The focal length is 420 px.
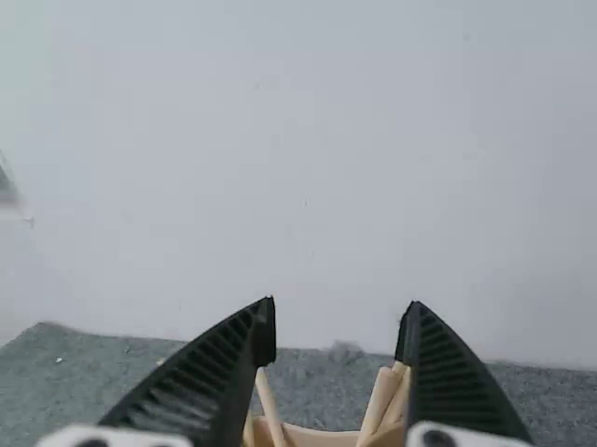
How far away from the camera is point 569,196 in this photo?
32.0 cm

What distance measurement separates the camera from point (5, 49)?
0.426 meters

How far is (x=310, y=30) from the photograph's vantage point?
326mm

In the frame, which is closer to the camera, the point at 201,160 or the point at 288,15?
the point at 288,15

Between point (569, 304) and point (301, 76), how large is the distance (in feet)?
0.976

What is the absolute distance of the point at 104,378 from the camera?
53.2 cm

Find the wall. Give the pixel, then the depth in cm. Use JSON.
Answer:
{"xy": [298, 140], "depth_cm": 37.0}

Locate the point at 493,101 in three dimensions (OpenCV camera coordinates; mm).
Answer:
(136, -89, 309)

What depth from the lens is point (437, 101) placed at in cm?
32.1

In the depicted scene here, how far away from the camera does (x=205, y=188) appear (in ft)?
1.401

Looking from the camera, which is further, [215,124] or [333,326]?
[333,326]

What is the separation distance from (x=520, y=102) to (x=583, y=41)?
0.052 meters

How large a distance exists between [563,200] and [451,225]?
0.084m

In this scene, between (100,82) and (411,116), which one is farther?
(100,82)

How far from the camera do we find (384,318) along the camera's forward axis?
0.430m

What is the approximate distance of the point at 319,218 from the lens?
400mm

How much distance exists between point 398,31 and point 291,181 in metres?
0.154

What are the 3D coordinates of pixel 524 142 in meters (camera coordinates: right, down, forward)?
(0.161, -0.060, 0.314)
